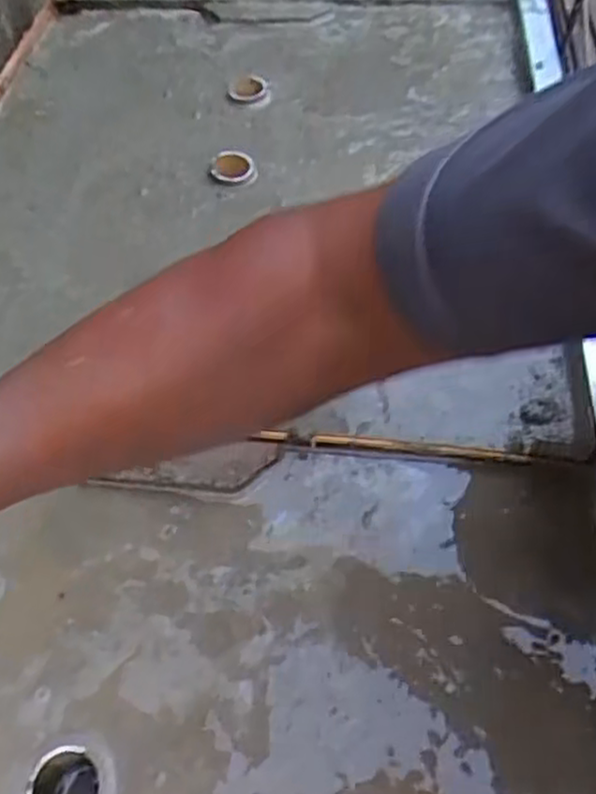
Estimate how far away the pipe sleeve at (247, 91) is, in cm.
75.6
